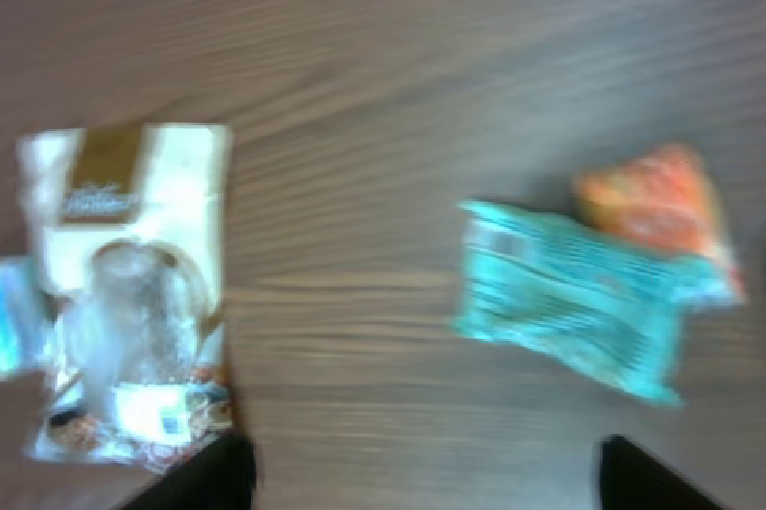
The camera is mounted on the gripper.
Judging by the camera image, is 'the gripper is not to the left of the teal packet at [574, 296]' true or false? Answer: False
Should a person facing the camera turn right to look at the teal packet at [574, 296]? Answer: No
